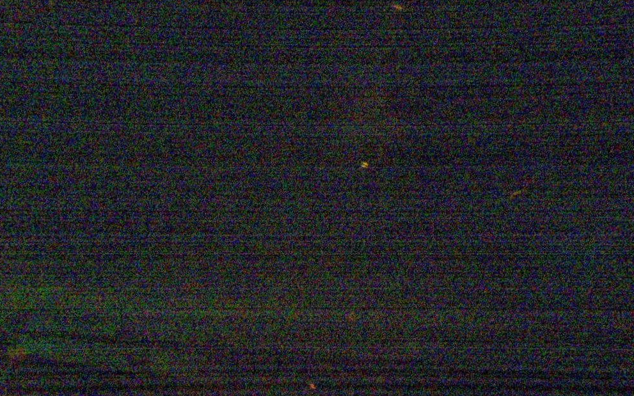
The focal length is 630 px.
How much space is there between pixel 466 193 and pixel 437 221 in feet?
0.33

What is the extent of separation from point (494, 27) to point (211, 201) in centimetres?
102

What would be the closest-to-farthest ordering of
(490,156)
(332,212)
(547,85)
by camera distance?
(547,85), (490,156), (332,212)

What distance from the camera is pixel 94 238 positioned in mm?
2358

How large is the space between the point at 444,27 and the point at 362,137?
35 centimetres

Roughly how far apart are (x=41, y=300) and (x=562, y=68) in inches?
84.1

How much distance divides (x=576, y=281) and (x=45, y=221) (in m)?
2.11

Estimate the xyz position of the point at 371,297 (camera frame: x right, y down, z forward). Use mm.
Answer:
(147, 258, 1672)

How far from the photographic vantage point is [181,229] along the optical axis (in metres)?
2.08

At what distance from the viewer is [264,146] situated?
2060mm

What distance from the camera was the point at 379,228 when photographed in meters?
1.70

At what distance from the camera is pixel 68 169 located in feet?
8.45

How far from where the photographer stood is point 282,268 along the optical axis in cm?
199

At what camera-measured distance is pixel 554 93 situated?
5.19ft

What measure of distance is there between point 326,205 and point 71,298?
1283 mm

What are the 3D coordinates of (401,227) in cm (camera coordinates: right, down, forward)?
(22, 8, 166)

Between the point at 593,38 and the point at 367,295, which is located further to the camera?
the point at 367,295

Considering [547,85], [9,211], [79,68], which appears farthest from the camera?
[9,211]

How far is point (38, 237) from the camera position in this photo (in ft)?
8.31

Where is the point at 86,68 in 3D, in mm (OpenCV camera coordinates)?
(-908, -486, 2558)

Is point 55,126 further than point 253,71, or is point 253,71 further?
point 55,126

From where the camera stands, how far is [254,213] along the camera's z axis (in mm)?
2075

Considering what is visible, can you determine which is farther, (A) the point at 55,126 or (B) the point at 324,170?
(A) the point at 55,126
